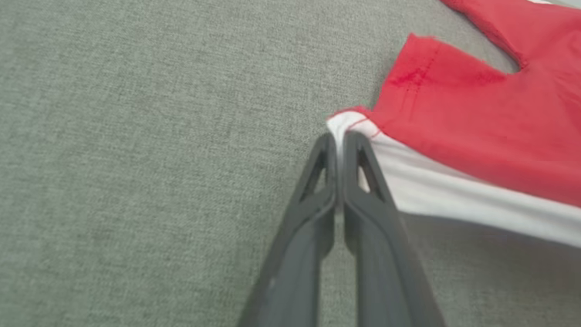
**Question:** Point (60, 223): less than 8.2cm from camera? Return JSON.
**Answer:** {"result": false}

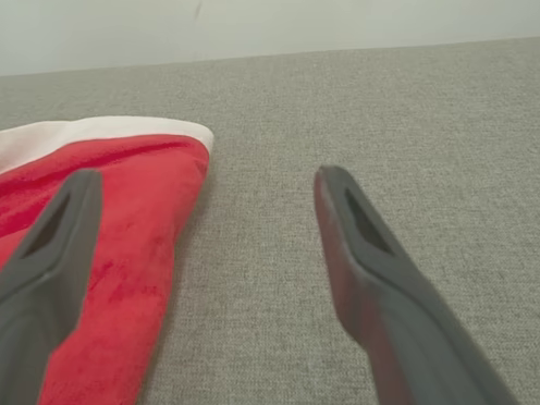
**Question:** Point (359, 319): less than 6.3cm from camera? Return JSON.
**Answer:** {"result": false}

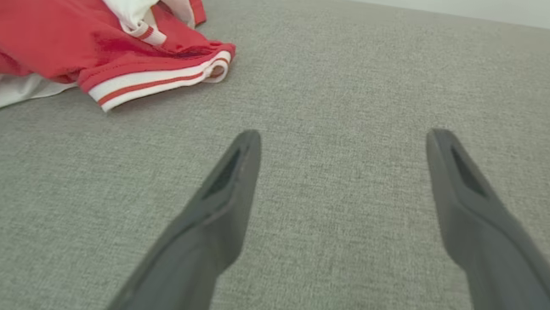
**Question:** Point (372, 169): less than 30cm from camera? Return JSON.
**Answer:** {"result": true}

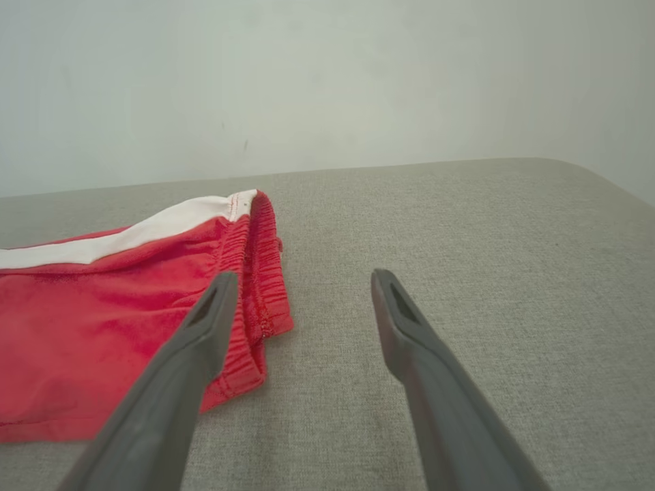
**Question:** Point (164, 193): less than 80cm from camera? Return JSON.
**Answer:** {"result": true}

